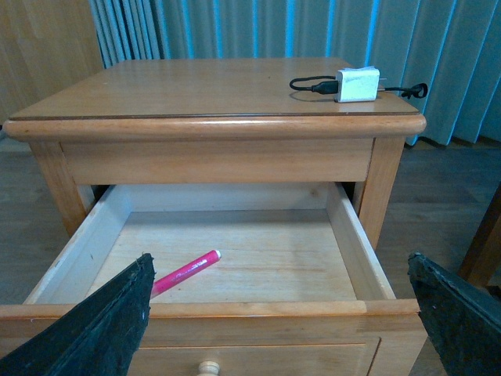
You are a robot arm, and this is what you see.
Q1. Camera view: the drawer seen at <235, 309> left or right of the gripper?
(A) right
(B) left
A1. B

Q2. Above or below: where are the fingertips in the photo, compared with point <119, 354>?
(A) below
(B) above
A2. B

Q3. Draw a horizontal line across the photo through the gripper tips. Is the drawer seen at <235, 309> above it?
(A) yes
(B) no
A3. B

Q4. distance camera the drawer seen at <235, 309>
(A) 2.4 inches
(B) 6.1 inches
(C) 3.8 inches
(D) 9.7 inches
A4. D

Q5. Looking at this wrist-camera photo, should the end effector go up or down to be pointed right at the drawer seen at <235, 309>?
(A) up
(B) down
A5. B

